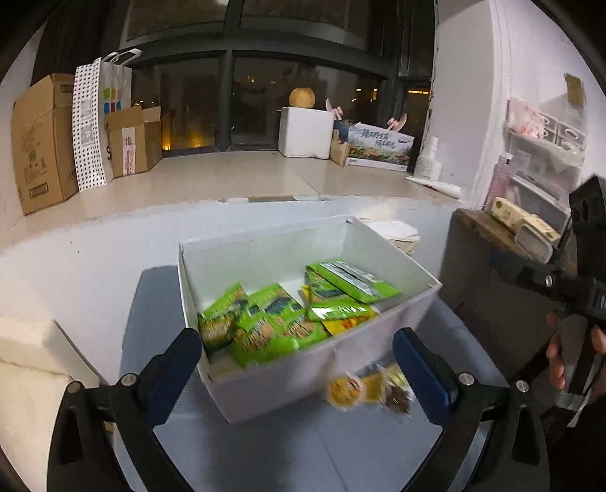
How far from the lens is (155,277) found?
15.22 inches

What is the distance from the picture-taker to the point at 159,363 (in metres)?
0.07

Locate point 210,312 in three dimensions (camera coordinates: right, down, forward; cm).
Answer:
(-12.5, 7.1, 30.9)

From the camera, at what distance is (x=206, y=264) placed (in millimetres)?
315

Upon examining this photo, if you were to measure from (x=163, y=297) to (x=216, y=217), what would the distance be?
0.17m

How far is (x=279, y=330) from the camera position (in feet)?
0.98

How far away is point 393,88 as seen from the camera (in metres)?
0.78

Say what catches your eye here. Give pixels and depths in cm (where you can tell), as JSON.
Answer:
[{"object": "grey-blue table", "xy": [303, 454], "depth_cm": 18.5}, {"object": "yellow packet", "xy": [349, 323]}, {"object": "white box", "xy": [401, 302]}]

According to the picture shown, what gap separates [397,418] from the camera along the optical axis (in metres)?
0.22

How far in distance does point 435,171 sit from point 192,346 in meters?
0.87

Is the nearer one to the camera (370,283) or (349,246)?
(370,283)

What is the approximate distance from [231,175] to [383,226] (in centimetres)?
36.7

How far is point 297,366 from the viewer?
0.18 m

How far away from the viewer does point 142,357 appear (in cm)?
25.1

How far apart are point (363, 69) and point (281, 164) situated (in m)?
0.62

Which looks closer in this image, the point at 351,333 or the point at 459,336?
the point at 351,333

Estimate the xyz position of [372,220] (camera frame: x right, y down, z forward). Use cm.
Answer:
(14.9, -8.3, 44.9)

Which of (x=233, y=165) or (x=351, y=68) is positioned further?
(x=351, y=68)
